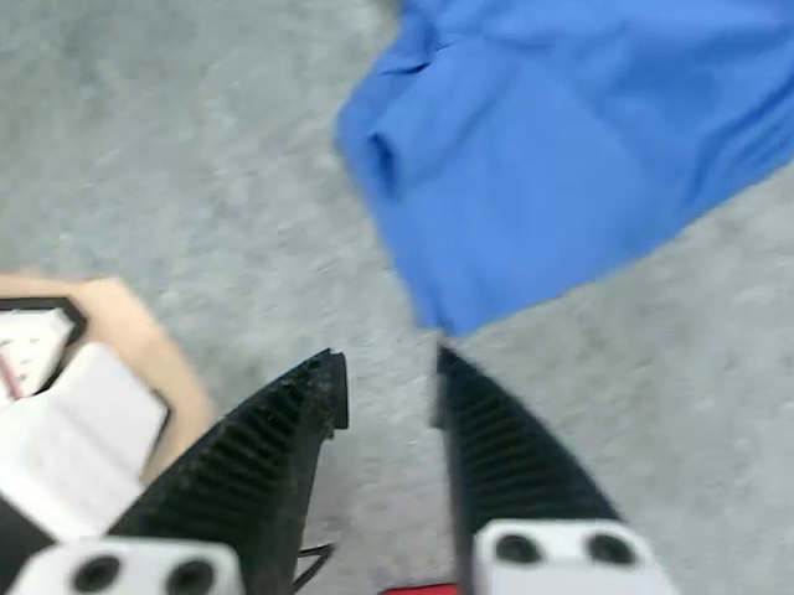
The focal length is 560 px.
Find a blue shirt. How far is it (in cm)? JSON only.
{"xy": [558, 161], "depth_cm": 23.2}
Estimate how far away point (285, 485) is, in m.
0.093
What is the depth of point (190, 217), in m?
0.224
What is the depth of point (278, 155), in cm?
22.0
